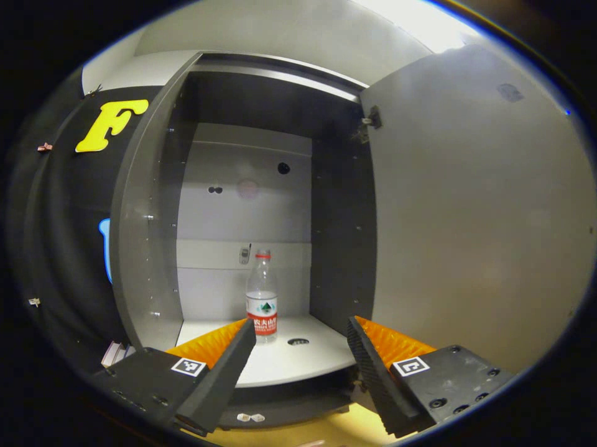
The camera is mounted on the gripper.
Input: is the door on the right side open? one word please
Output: yes
Input: What's the distance between the cabinet at column 153, row 205 and pixel column 326, row 347? Tell me briefly.
Output: That's roughly 443 millimeters.
Input: Are the camera and the cabinet at column 153, row 205 separated by more than 120 millimeters? (Y/N)
Output: Y
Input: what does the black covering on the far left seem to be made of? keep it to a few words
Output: black fabric
Input: Camera-to-pixel column 207, row 306 range? Tell me briefly.
Output: Close to 428 millimeters.
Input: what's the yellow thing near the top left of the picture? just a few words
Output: a letter f
